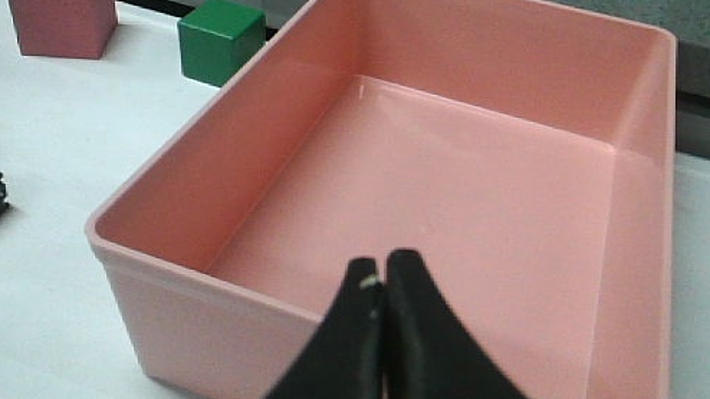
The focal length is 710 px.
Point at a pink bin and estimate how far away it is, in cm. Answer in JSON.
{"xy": [398, 177], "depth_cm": 48.8}
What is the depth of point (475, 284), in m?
0.419
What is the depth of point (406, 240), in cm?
44.1
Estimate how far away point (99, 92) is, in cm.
53.4
